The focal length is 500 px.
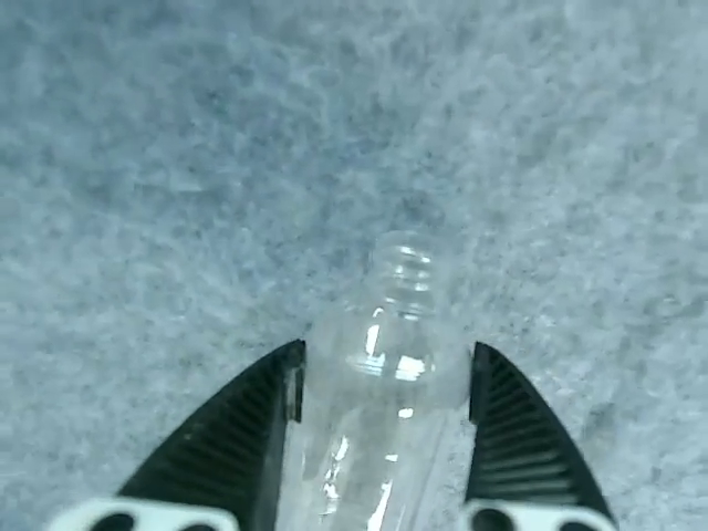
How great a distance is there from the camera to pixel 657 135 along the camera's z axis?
113mm

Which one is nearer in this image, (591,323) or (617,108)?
(617,108)

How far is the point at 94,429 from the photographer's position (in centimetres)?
16.6

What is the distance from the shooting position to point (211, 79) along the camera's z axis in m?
0.11

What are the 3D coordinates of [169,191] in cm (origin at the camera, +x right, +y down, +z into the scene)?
(-5.0, -1.9, 12.6)

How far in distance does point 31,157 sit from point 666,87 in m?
0.15

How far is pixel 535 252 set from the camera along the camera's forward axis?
0.13 m

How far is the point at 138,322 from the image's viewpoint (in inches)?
5.70

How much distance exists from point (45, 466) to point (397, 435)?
0.13 m

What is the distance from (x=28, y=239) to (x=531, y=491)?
13.7 centimetres

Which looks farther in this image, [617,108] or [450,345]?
[450,345]

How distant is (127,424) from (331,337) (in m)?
0.08

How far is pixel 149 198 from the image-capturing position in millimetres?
127

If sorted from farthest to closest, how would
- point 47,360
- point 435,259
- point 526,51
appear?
point 47,360
point 435,259
point 526,51

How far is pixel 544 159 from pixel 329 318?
6.8 centimetres

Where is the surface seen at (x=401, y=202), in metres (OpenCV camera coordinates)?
(0.008, -0.016, 0.123)

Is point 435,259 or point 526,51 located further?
point 435,259

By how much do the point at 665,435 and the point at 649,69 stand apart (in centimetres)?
10.7

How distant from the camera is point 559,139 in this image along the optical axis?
0.375ft

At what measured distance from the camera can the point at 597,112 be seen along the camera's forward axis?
0.366 feet

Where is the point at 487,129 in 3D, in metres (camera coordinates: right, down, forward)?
(0.027, -0.031, 0.114)

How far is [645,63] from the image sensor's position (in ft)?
0.35

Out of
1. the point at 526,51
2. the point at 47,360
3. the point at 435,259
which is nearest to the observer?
the point at 526,51
